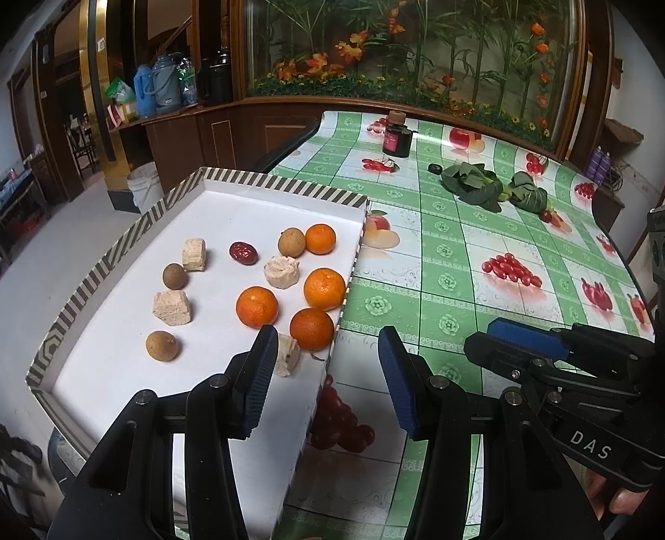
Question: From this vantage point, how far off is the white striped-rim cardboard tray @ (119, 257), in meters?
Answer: It's 0.194 m away.

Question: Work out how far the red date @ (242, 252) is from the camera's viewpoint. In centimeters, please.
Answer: The camera is 22.8 cm from the red date @ (242, 252).

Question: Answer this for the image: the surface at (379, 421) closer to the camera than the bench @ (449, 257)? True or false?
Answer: True.

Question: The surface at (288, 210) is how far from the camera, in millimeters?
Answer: About 303 mm.

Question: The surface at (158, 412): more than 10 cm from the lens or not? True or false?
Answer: False.

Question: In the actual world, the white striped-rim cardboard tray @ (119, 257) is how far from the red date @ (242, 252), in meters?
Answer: ~0.133 m

